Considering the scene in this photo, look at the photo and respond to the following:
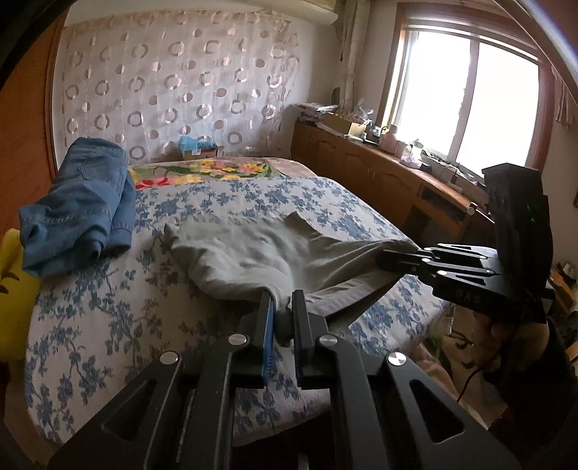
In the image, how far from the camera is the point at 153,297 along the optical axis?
0.216 meters

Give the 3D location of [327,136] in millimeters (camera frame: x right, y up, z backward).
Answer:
(373, 908, -1716)

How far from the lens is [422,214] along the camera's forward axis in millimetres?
1333

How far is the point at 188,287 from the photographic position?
0.238 m

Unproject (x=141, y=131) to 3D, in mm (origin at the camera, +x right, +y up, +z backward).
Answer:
(-1172, 932, -1402)

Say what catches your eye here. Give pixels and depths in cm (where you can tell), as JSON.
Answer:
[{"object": "small box", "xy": [197, 150], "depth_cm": 157.8}, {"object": "wooden bench", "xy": [379, 170], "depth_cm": 138.7}, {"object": "bright window", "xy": [466, 105]}, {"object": "bed", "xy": [108, 325], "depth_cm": 17.0}, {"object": "grey pants", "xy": [253, 253]}]

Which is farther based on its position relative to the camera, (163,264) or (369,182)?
(369,182)

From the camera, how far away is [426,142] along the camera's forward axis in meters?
1.407

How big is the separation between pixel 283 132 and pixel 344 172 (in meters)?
0.795

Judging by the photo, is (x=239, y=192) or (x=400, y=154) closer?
(x=239, y=192)

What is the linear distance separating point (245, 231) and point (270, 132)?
6.418 ft

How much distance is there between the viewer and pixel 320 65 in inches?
66.68

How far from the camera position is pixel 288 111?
1891 millimetres

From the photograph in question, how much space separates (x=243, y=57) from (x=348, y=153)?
48.76 inches

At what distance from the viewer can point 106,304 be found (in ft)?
0.615

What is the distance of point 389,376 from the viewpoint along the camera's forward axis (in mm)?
55

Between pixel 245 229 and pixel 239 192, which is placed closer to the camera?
pixel 245 229

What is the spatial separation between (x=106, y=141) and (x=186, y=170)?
2.633ft
